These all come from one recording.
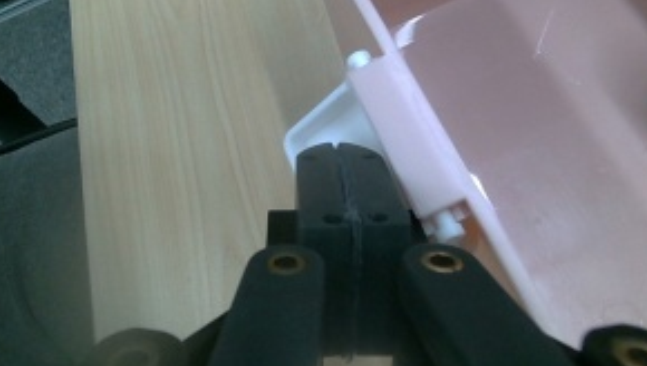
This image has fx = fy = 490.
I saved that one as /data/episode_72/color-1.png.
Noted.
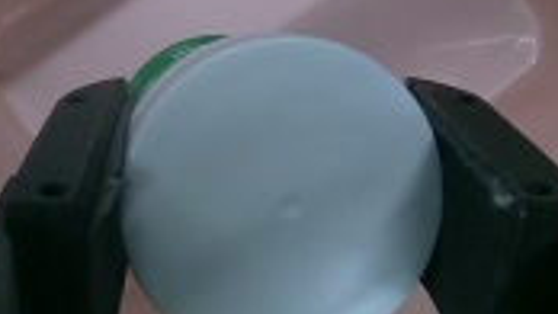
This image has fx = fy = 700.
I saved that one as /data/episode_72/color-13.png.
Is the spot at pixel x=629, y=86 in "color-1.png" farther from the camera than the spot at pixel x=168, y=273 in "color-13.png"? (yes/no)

yes

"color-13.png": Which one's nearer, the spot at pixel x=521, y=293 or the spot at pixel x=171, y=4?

the spot at pixel x=521, y=293

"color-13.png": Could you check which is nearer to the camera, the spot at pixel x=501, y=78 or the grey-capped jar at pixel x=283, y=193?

the grey-capped jar at pixel x=283, y=193

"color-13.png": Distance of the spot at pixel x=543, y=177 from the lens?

80 millimetres

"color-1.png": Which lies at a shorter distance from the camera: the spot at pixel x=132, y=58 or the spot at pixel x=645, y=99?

the spot at pixel x=645, y=99

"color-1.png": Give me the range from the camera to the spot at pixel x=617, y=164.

206 millimetres

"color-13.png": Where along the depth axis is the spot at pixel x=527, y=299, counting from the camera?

80 millimetres

